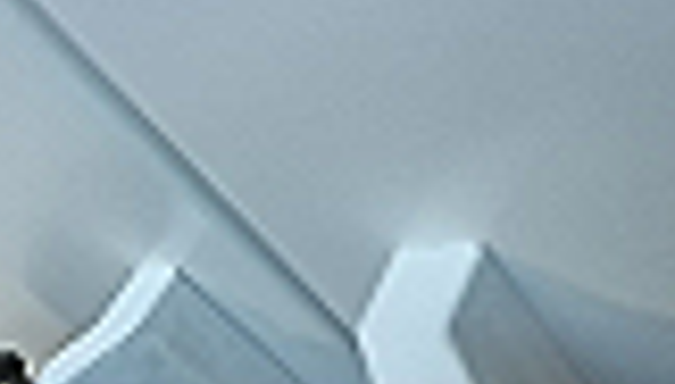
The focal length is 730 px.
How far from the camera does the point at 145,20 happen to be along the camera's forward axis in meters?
0.088

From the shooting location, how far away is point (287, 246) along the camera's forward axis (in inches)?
4.23

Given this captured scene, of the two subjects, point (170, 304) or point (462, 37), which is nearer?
point (462, 37)

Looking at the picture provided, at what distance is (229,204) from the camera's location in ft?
0.357

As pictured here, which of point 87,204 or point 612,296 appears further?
point 87,204

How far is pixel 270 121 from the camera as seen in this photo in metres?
0.090

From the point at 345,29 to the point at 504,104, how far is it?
0.057 feet

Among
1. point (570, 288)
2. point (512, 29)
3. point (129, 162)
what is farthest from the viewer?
point (129, 162)

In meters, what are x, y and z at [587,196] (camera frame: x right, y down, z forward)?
(0.026, 0.000, 0.073)

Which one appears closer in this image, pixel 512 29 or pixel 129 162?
pixel 512 29

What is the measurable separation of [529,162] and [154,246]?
0.078 m

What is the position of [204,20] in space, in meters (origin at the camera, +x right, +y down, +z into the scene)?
(-0.015, -0.019, 0.083)

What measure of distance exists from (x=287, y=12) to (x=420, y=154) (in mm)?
21

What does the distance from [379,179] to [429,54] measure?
0.068 feet

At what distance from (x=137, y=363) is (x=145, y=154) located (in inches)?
1.55

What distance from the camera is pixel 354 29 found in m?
0.073

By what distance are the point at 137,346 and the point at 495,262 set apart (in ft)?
0.225

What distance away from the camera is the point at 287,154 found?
0.304ft

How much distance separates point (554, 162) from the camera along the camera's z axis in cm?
7.2

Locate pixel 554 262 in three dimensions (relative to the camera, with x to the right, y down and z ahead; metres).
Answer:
(0.025, 0.008, 0.083)

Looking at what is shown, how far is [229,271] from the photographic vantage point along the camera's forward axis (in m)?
0.123

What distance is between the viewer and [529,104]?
69 millimetres

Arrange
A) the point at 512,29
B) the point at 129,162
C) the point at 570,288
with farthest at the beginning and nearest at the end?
the point at 129,162 → the point at 570,288 → the point at 512,29
